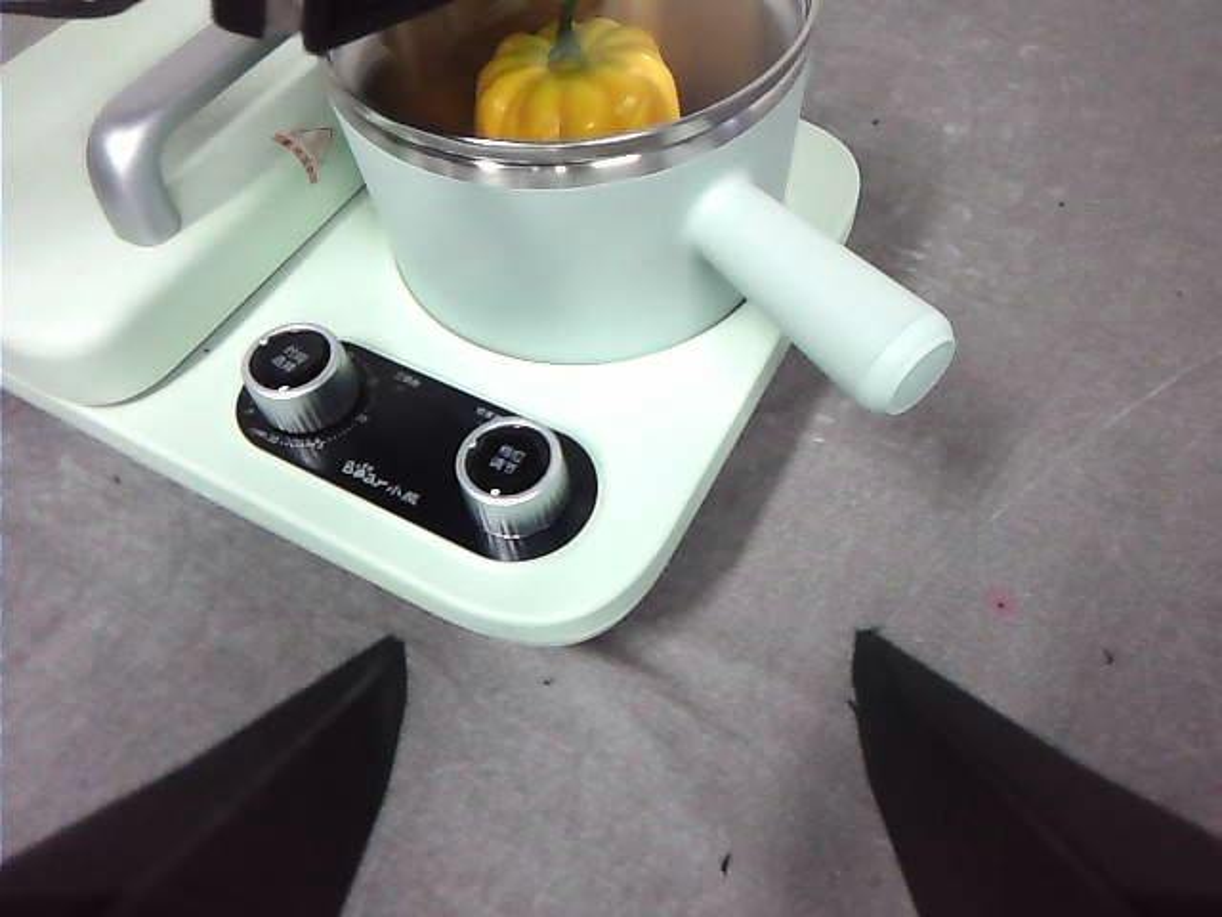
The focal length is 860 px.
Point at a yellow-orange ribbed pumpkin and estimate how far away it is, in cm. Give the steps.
Location: (575, 81)
Opposite edges: (482, 70), (671, 70)
Size in pixels = 671 - 482 = 189 px
Real size: about 7.0 cm
Distance = focal length * real size / size in pixels = 860 * 7.0 / 189 = 31.9 cm
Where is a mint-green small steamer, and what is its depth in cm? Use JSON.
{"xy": [575, 247], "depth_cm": 25.7}
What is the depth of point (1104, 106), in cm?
45.5
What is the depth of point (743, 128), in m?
0.246
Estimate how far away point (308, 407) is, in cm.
28.1
